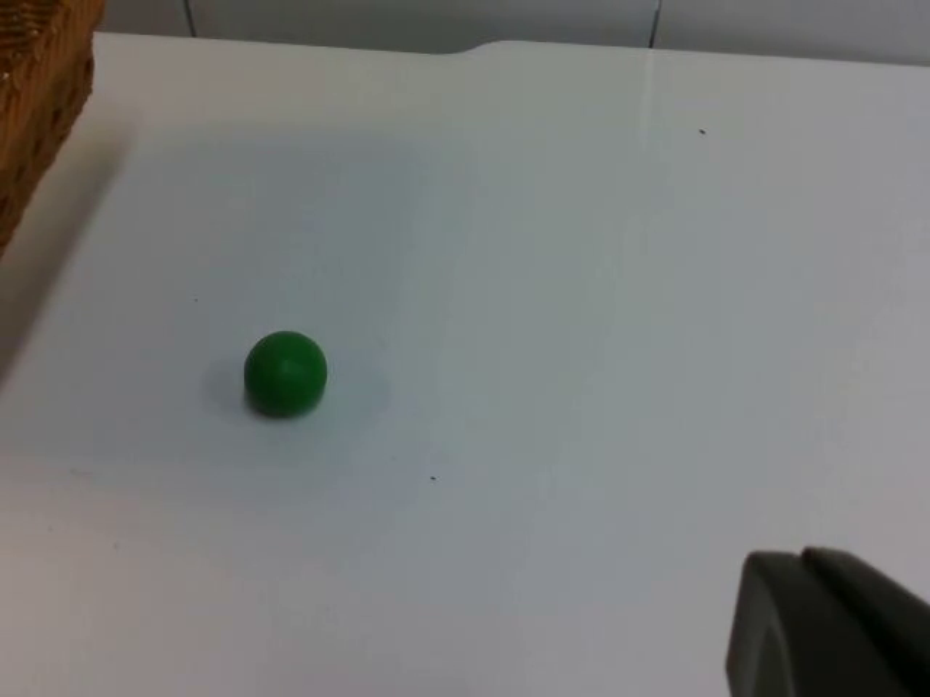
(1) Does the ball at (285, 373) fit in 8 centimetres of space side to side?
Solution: yes
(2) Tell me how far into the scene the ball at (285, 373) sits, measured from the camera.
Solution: approximately 45.3 centimetres
